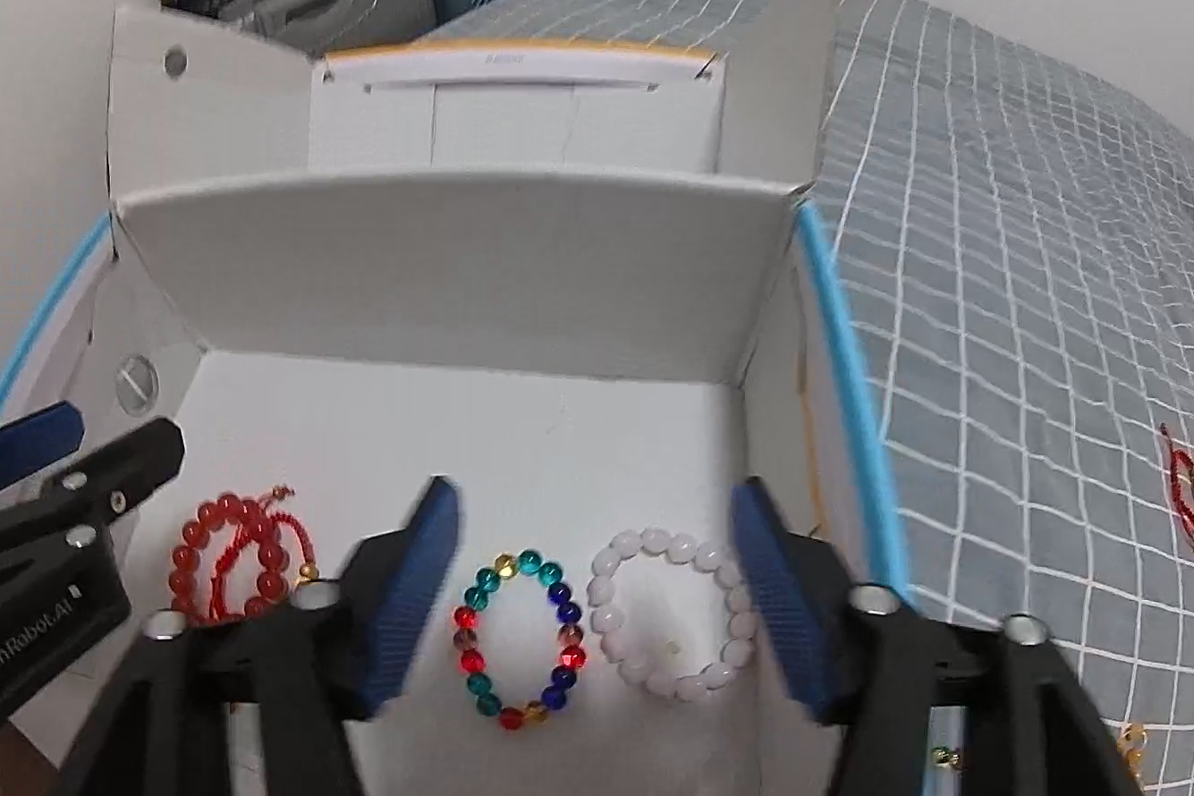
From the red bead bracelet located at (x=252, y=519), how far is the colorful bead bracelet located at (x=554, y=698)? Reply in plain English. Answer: Roughly 15.9 cm.
